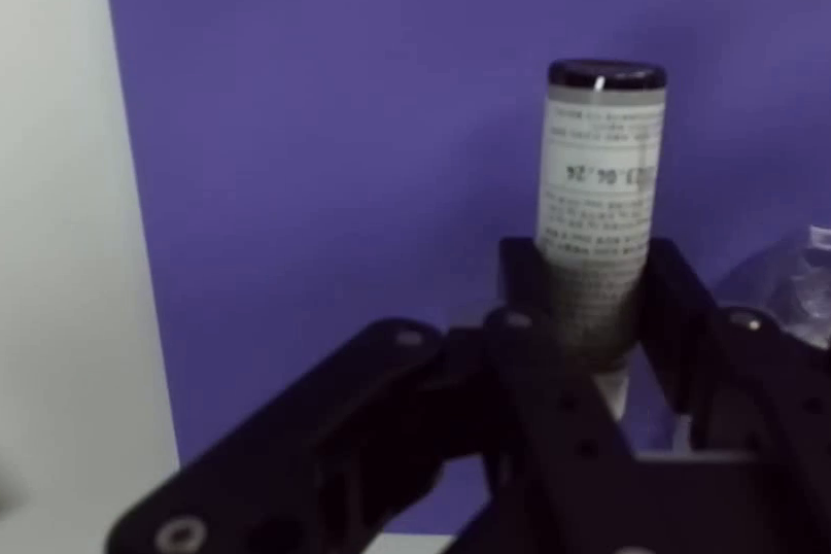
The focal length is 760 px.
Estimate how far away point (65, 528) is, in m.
0.29
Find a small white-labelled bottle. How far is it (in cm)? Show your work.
Position in the image: (603, 159)
Endpoints: (534, 231), (648, 242)
Span in pixels = √((648 − 534)² + (242 − 231)²) = 115 px
Physical span ≈ 2.3 cm
Depth = focal length × physical span ÷ span in pixels = 760 × 2.3 ÷ 115 = 15.2 cm
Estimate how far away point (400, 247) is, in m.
0.23
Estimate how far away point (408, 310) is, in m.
0.24
